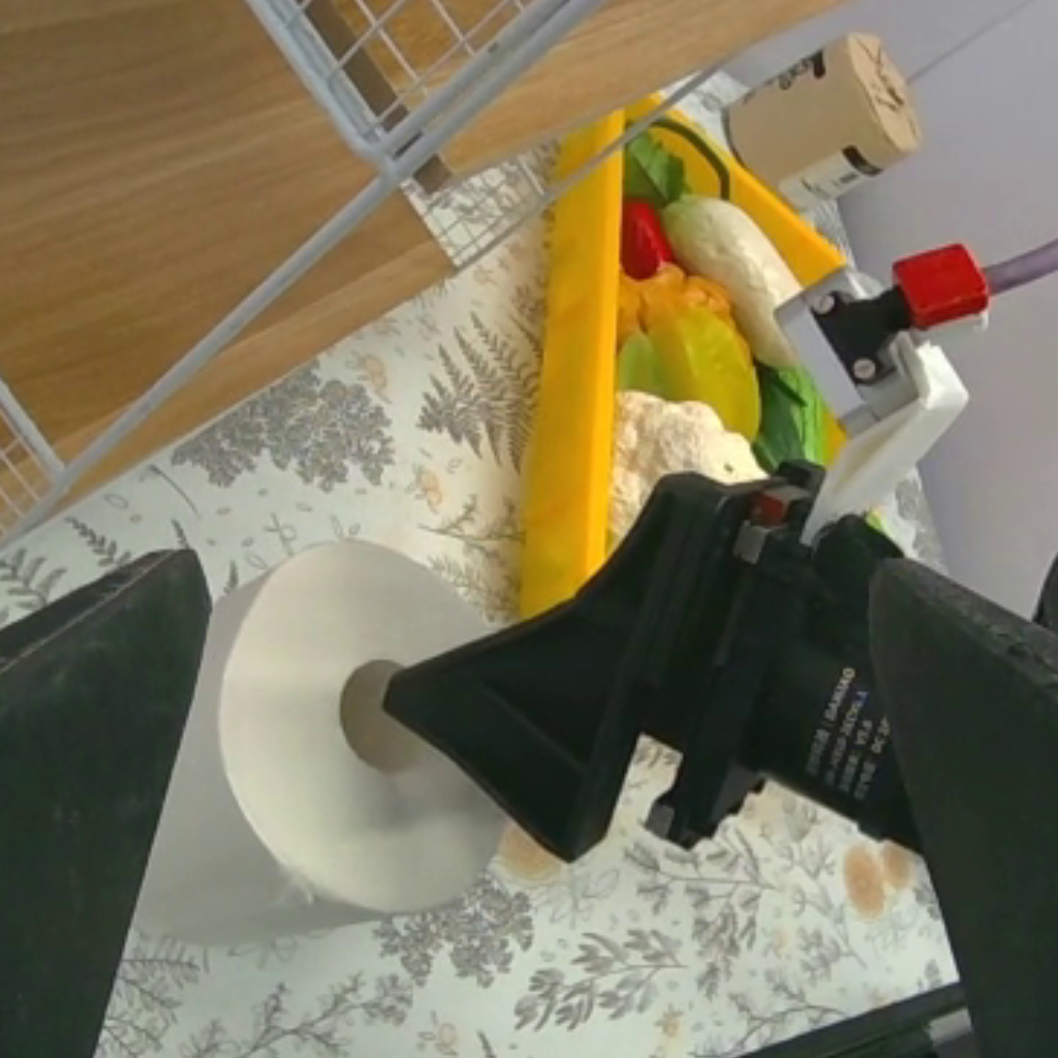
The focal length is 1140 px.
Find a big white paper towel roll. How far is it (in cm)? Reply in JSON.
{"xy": [286, 835], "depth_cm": 30.3}
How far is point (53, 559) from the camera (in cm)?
39.4
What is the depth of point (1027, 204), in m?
0.944
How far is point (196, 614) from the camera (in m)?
0.148
